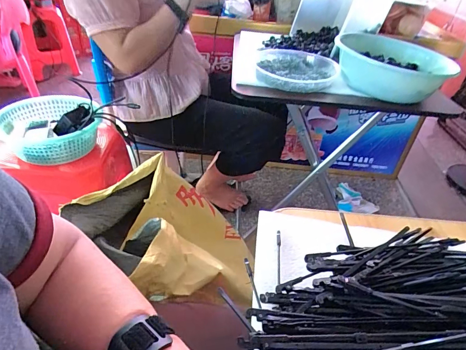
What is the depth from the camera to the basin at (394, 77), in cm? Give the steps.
Edge pixels: (334, 41), (458, 74)
True size across the line of sight ≈ 33.8 cm
Apparent size = √((458 − 334)² + (74 − 41)²) = 128 px
Focal length ≈ 330 px
Depth = focal length × true size ÷ apparent size = 330 × 33.8 ÷ 128 = 87.1 cm
